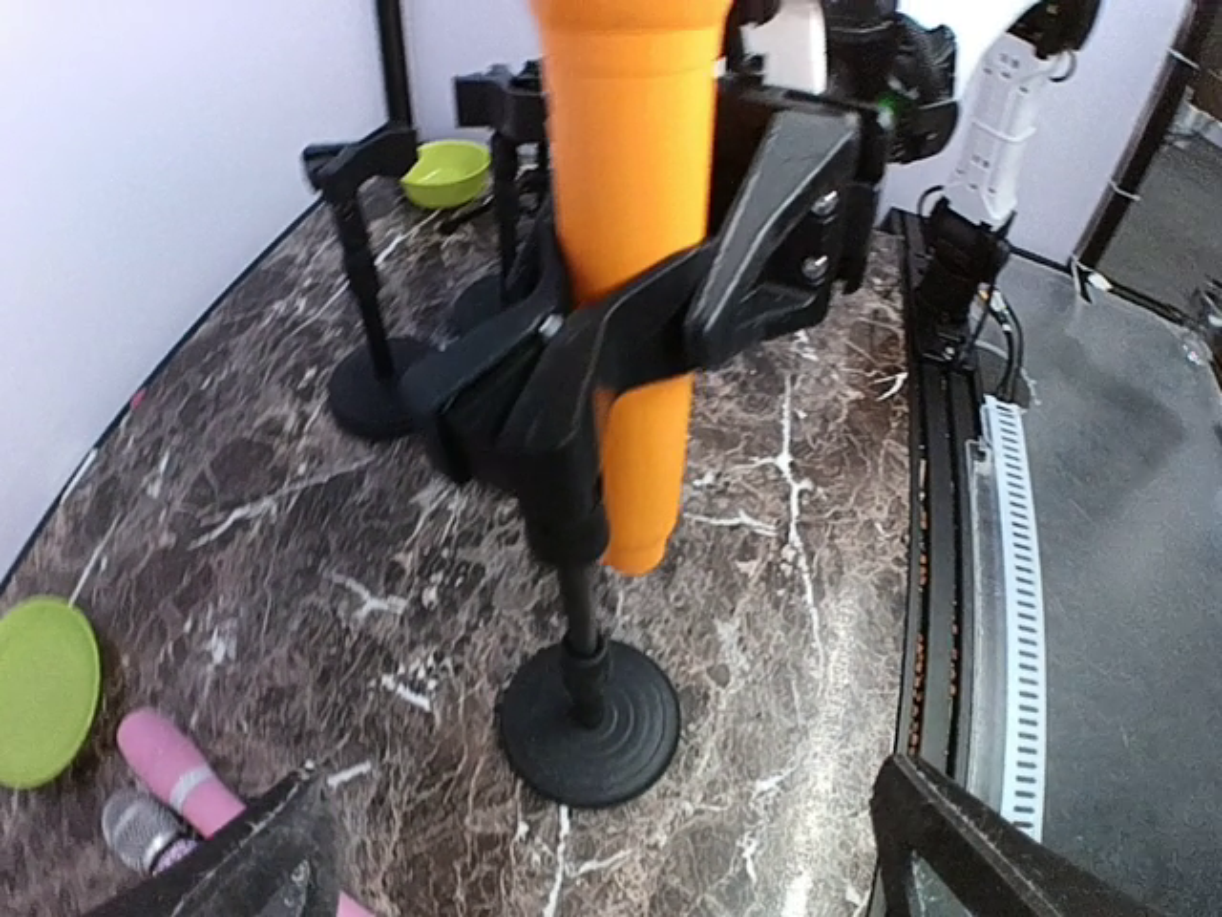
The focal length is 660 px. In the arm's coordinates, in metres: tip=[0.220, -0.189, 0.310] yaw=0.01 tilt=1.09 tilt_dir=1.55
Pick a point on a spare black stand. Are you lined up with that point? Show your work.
Spare black stand: at (373, 287)
Going straight down, the gripper lands at: (585, 876)
Error right in the picture ≈ -0.157 m
Error up in the picture ≈ 0.367 m
Picture right, in the arm's axes = (cos(yaw), sin(yaw)) = (cos(0.01), sin(0.01)) = (1.000, 0.010)
Picture up, in the arm's axes = (-sin(yaw), cos(yaw)) = (-0.010, 1.000)
Move = error right * picture right + error up * picture up = -0.157 * (1.000, 0.010) + 0.367 * (-0.010, 1.000) = (-0.161, 0.365) m
Goal = tip + move = (0.220, -0.189) + (-0.161, 0.365) = (0.059, 0.176) m
Length of the move = sqrt((-0.161)^2 + 0.365^2) = 0.399 m
Lined up (within 0.02 m)? 0.399 >= 0.02, so no
